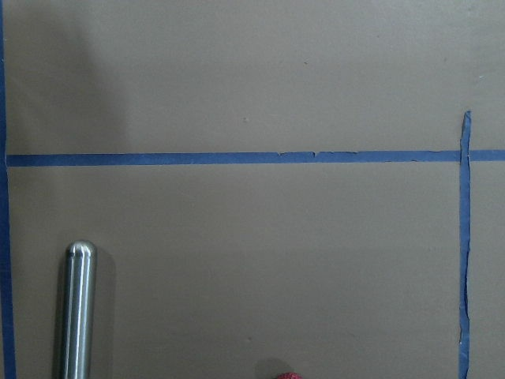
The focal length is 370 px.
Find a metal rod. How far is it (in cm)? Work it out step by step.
Pixel: (81, 253)
Opposite edges: (63, 309), (92, 310)
Apparent size = √((92 - 63)² + (310 - 309)²) = 29 px
True size ≈ 2.3 cm
Depth = focal length · true size / apparent size = 370 · 2.3 / 29 = 29.3 cm
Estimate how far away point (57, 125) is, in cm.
30.9
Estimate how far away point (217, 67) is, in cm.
31.4
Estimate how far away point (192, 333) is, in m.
0.32
